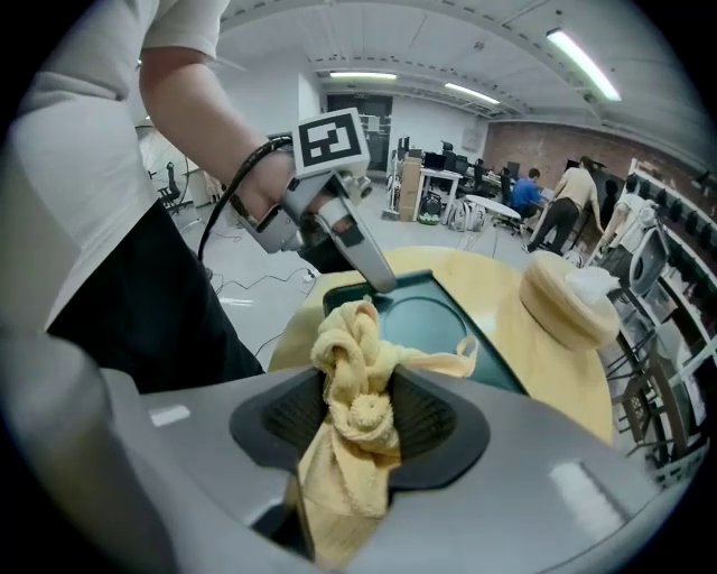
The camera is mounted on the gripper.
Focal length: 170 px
proximity winner the spot at pixel <325, 358> vs the spot at pixel <282, 223> = the spot at pixel <325, 358>
measured depth of the spot at pixel <436, 302> = 18.8 centimetres
closer: the spot at pixel <513, 346> or the box at pixel <431, 320> = the box at pixel <431, 320>
the spot at pixel <455, 204> distance from lens = 234.3 centimetres
distance from camera to the spot at pixel <286, 286> = 144.0 centimetres
Euclidean distance the box at pixel <431, 320> to the spot at pixel <269, 324> = 129.4 centimetres
